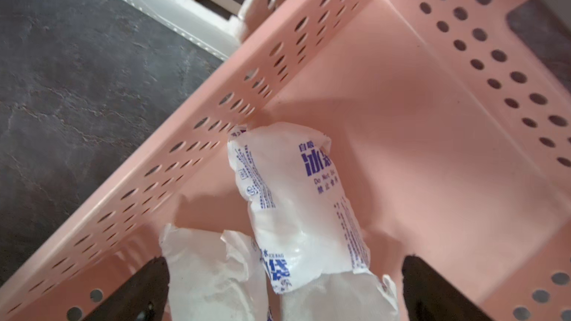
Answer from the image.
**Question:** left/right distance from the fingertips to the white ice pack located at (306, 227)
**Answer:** Right: 0.8 centimeters

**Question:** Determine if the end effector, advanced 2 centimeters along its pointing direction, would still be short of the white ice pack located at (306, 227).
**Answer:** Yes

